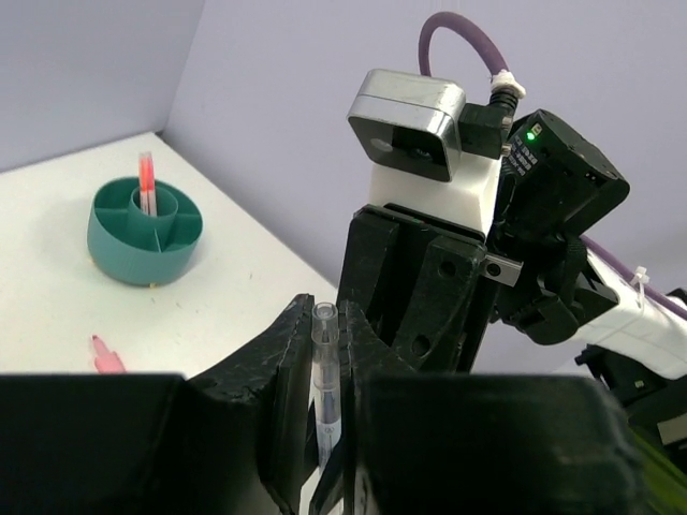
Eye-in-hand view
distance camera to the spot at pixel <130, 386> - 3.4 centimeters
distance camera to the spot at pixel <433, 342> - 17.5 centimeters
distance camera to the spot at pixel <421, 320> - 17.7 centimeters
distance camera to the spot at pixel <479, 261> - 17.1 centimeters
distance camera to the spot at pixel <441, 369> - 19.2 centimeters
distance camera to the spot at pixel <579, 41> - 54.8 centimeters
